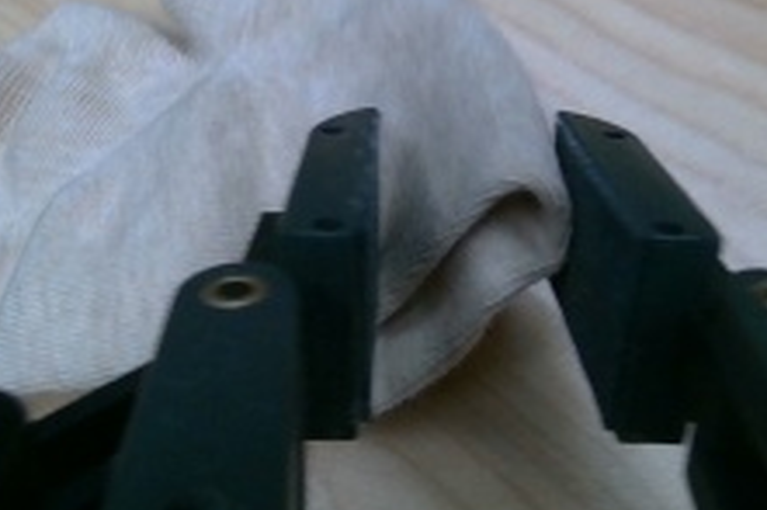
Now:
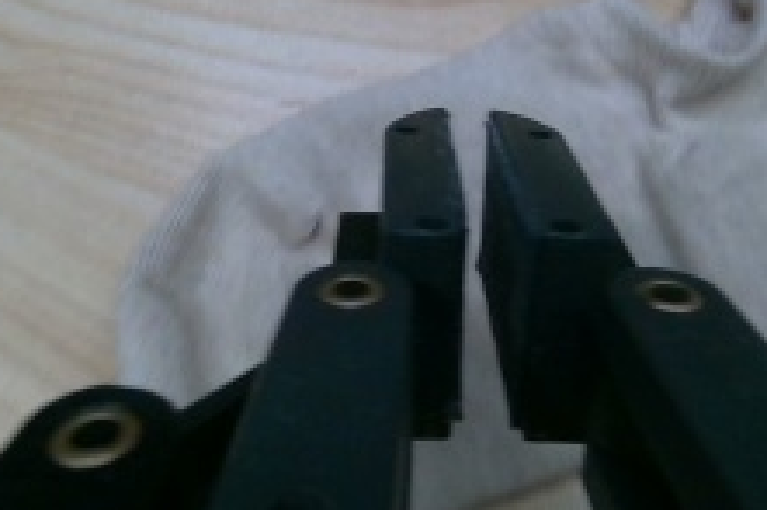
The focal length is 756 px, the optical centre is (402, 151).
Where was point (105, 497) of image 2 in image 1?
on the gripper
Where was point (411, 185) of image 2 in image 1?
on the gripper
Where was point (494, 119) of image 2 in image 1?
on the gripper
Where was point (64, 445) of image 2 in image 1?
on the gripper
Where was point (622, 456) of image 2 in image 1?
on the gripper
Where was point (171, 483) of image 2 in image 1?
on the gripper
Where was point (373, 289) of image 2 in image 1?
on the gripper
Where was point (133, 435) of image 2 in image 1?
on the gripper
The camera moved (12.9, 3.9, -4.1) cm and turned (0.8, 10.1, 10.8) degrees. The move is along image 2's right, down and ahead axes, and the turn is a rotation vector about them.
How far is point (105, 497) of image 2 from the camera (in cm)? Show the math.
Same point in image 1: it moves with the camera, so can't triangulate
Depth ≈ 5.4 cm
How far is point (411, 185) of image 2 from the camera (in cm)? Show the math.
Same point in image 1: it moves with the camera, so can't triangulate
Depth ≈ 8.5 cm
